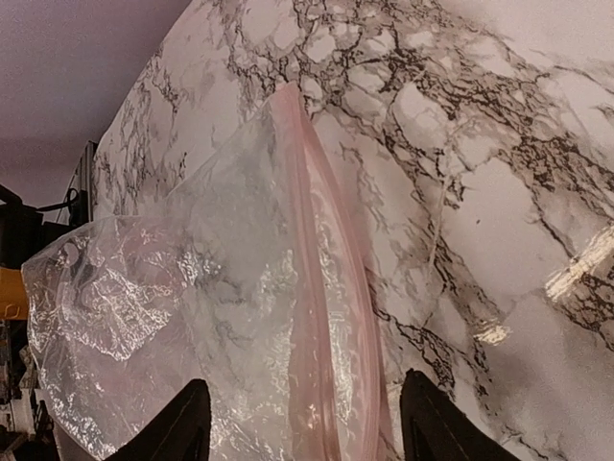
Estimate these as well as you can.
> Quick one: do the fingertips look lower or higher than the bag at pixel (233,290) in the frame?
Lower
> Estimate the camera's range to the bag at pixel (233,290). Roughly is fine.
203 millimeters
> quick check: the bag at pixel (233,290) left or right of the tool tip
Left
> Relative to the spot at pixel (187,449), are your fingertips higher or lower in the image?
Higher
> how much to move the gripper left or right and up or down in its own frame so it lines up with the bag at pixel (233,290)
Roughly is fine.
42 millimeters left and 37 millimeters down
